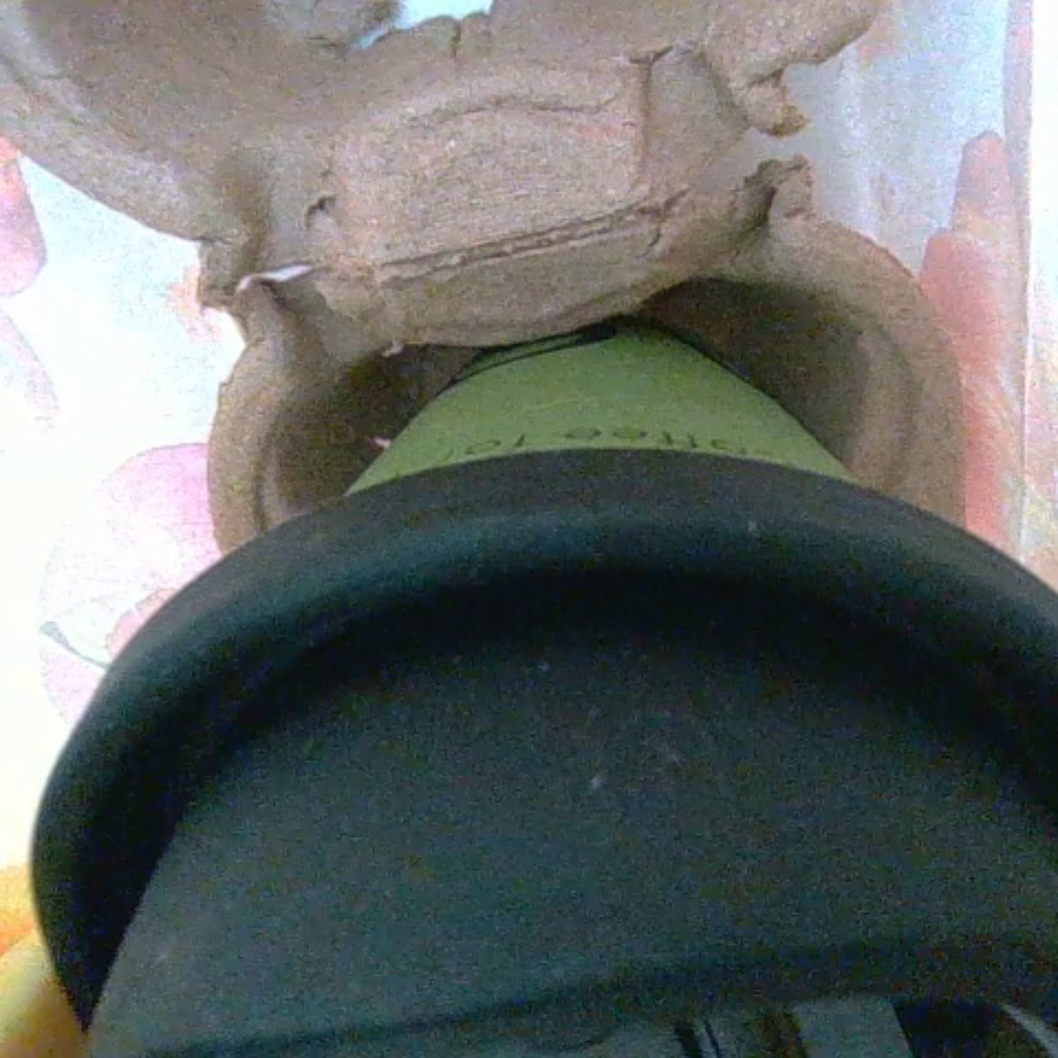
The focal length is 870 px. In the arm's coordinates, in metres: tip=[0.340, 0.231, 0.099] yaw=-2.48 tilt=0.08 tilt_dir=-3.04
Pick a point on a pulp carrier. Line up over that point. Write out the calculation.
Pulp carrier: pixel (527, 155)
Spot straight below the gripper: (581, 505)
Error right in the picture ≈ -0.006 m
Error up in the picture ≈ 0.066 m
Picture right, in the arm's axes = (cos(yaw), sin(yaw)) = (cos(-2.48), sin(-2.48)) = (-0.789, -0.614)
Picture up, in the arm's axes = (-sin(yaw), cos(yaw)) = (0.614, -0.789)
Move = error right · picture right + error up · picture up = -0.006 · (-0.789, -0.614) + 0.066 · (0.614, -0.789) = (0.045, -0.048) m
New position = tip + move = (0.340, 0.231) + (0.045, -0.048) = (0.385, 0.183) m
Length of the move = √(0.045² + (-0.048)²) = 0.066 m
Lined up to begin with (within 0.02 m)? 0.066 ≥ 0.02, so no
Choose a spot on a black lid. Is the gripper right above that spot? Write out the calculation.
Black lid: pixel (613, 730)
Spot straight below the gripper: (581, 505)
Error right in the picture ≈ -0.001 m
Error up in the picture ≈ 0.040 m (measured in the arm's xy plane; from this camera angle, the point appears below the landing spot)
Picture right, in the arm's axes = (cos(yaw), sin(yaw)) = (cos(-2.48), sin(-2.48)) = (-0.789, -0.614)
Picture up, in the arm's axes = (-sin(yaw), cos(yaw)) = (0.614, -0.789)
Move = error right · picture right + error up · picture up = -0.001 · (-0.789, -0.614) + 0.040 · (0.614, -0.789) = (0.025, -0.031) m
New position = tip + move = (0.340, 0.231) + (0.025, -0.031) = (0.365, 0.200) m
Length of the move = √(0.025² + (-0.031)²) = 0.040 m
Lined up (within 0.02 m)? 0.040 ≥ 0.02, so no
